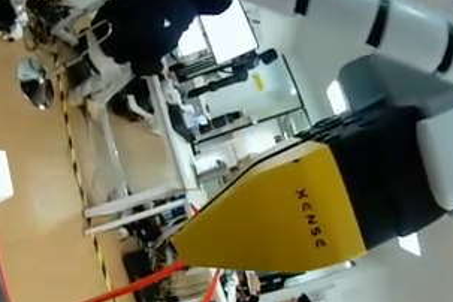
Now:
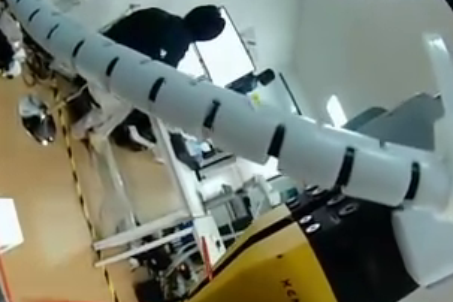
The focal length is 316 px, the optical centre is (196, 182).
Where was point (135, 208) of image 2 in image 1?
[128, 177]
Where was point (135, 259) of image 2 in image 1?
[125, 228]
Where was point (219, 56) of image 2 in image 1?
[222, 32]
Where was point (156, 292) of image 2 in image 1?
[144, 262]
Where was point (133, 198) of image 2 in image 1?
[127, 167]
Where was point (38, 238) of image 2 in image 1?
[29, 203]
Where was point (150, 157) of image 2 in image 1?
[146, 128]
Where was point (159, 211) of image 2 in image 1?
[151, 182]
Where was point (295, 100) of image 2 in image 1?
[295, 83]
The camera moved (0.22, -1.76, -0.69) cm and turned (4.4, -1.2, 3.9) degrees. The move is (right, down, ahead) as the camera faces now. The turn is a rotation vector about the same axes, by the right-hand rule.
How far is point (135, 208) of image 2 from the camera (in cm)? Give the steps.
In image 1: (128, 177)
Lens distortion: small
With the camera's turn undone = (128, 177) rotated by (-4.4, 1.2, -3.9) degrees = (135, 206)
Disparity in y = 206 − 208 = -2 px, too small to triangulate
Depth ≈ 295.3 cm
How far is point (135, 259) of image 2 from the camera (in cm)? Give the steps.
In image 1: (125, 228)
Lens distortion: small
With the camera's turn undone = (125, 228) rotated by (-4.4, 1.2, -3.9) degrees = (135, 257)
Disparity in y = 257 − 259 = -2 px, too small to triangulate
Depth ≈ 243.4 cm
